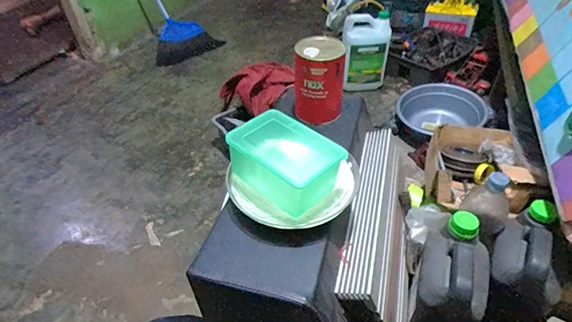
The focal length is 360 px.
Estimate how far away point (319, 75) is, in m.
0.704
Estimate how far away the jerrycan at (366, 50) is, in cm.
151.0
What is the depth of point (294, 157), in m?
0.525
